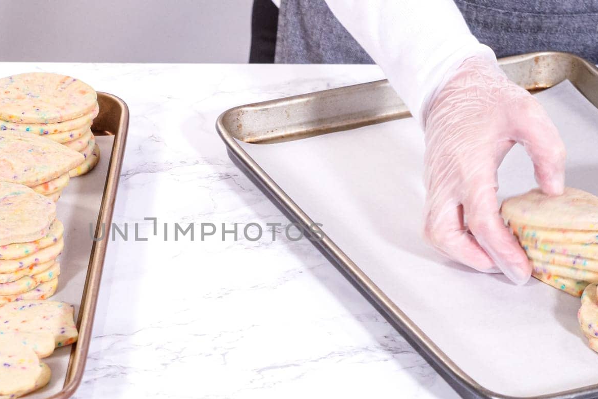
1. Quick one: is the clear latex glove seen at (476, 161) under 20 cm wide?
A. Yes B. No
A
